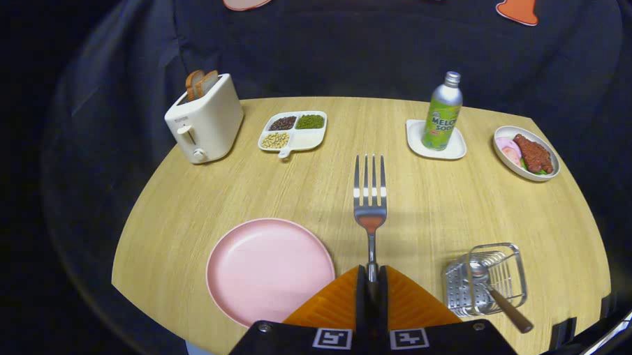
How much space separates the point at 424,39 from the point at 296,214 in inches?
24.64

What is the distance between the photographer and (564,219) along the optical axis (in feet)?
0.82

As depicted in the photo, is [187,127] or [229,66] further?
[229,66]

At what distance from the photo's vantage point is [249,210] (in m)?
0.42

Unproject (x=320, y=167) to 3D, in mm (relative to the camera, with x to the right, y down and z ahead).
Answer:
(9, -23, 469)

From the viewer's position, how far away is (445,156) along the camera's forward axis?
426 millimetres

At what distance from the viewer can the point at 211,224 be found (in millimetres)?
406

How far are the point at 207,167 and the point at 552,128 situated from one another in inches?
46.36

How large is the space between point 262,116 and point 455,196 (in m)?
0.57

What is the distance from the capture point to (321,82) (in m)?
0.73

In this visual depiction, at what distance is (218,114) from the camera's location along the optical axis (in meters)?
0.48

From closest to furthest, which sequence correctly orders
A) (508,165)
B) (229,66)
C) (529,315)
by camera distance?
(529,315) → (508,165) → (229,66)

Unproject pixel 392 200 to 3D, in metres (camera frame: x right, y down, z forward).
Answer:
(0.133, 0.047, 0.383)

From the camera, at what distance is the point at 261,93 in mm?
844

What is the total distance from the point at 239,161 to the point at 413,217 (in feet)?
1.33

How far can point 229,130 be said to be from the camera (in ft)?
1.78

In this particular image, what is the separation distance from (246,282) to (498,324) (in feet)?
1.27

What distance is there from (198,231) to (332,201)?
0.28m

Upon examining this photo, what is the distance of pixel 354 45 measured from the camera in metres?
0.58

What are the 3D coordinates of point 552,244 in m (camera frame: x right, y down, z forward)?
(0.420, 0.151, 0.230)

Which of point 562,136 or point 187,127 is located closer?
point 187,127

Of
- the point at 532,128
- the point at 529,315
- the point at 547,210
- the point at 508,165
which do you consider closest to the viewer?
the point at 529,315

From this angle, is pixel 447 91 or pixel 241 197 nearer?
pixel 447 91
